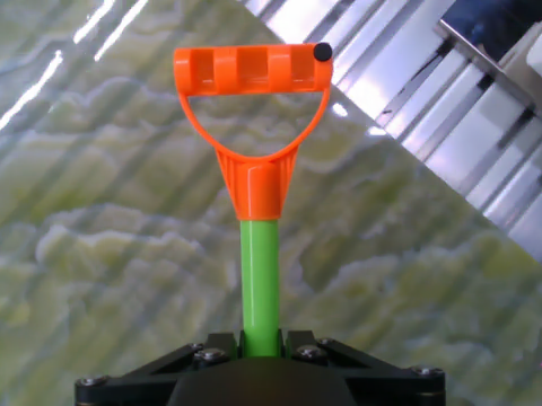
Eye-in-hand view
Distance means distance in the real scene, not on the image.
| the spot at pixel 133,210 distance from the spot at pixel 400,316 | 21 cm |
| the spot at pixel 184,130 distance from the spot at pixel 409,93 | 17 cm |
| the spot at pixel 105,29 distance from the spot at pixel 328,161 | 20 cm |
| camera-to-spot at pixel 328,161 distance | 38 cm |
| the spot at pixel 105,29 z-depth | 38 cm |
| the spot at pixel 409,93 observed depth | 39 cm |
